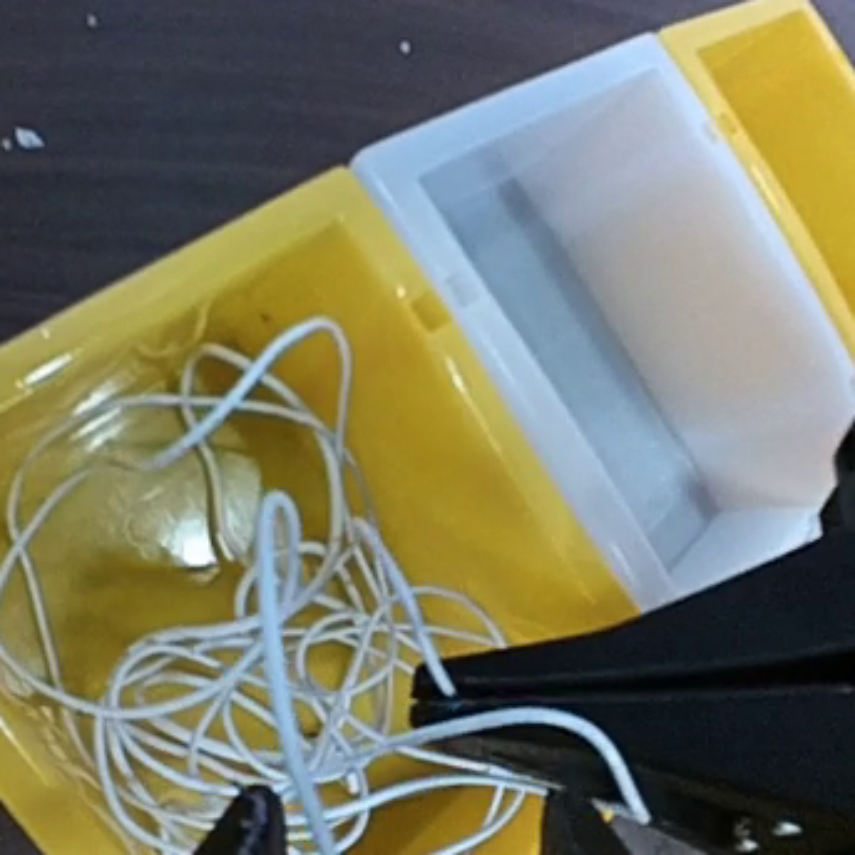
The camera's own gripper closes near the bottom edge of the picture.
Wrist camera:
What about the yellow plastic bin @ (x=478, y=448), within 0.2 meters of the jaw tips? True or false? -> True.
